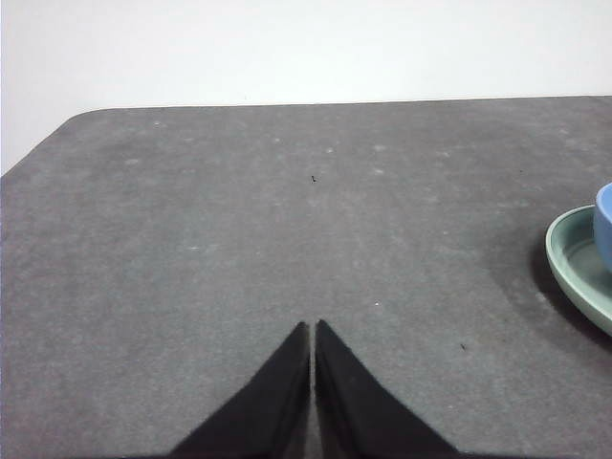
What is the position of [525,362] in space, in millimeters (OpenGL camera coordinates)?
(128, -80, -263)

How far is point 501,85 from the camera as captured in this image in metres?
0.716

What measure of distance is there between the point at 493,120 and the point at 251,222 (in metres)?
0.427

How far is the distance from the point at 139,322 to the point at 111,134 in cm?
38.5

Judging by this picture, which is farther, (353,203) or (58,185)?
(58,185)

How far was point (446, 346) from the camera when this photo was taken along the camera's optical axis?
0.897 ft

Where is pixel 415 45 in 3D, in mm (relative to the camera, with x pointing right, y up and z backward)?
(156, 283, -668)

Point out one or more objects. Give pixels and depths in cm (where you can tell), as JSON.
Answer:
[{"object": "green plate", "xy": [574, 263], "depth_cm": 34.5}, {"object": "blue bowl", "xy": [604, 224]}]

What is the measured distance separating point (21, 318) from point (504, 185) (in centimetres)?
44.5

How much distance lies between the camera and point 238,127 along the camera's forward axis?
0.612 metres

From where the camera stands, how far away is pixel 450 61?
2.253ft

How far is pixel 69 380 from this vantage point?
0.251 m

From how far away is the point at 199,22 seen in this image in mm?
624

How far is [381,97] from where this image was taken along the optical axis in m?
0.706

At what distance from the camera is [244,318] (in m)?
0.293

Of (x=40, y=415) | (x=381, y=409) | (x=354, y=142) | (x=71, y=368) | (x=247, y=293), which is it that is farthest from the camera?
(x=354, y=142)

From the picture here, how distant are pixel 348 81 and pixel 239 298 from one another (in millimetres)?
484
